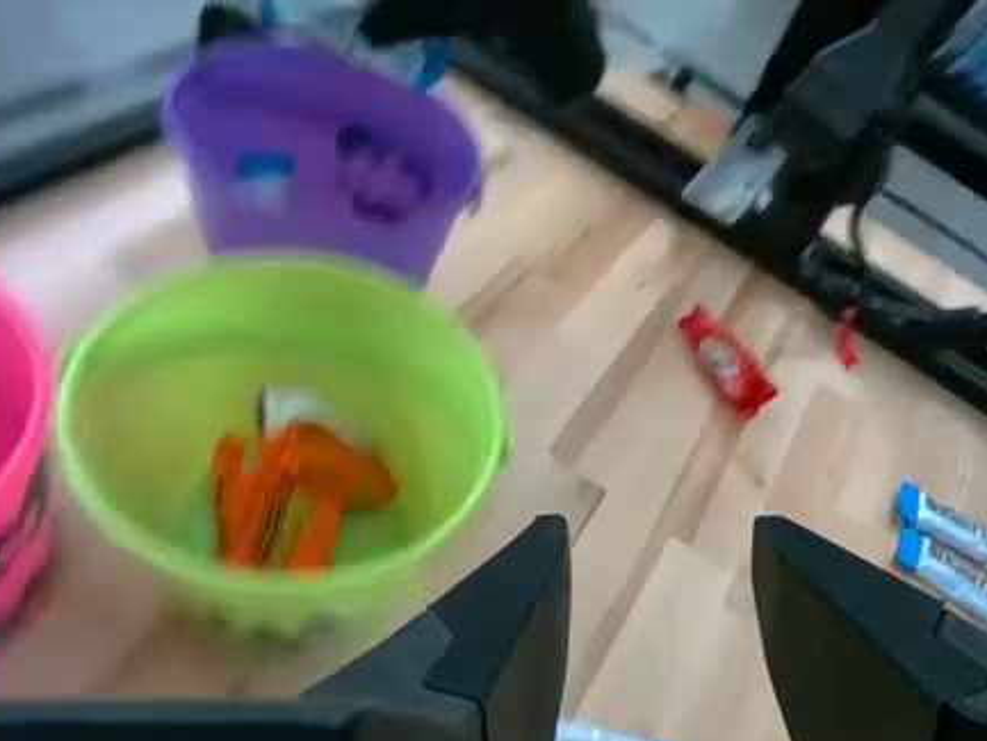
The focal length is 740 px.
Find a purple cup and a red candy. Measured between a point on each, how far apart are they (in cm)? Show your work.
Purple cup: pixel (267, 99), depth: about 39.6 cm
Red candy: pixel (730, 363), depth: about 50.7 cm
Difference in the image plane: about 30.1 cm
Depth difference = 50.7 - 39.6 = 11.1 cm
Distance = sqrt(difference in the image plane^2 + depth difference^2) = sqrt(30.1^2 + 11.1^2) = 32.1 cm
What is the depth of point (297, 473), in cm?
32.5
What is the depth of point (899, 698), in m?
0.065
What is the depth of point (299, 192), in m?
0.441
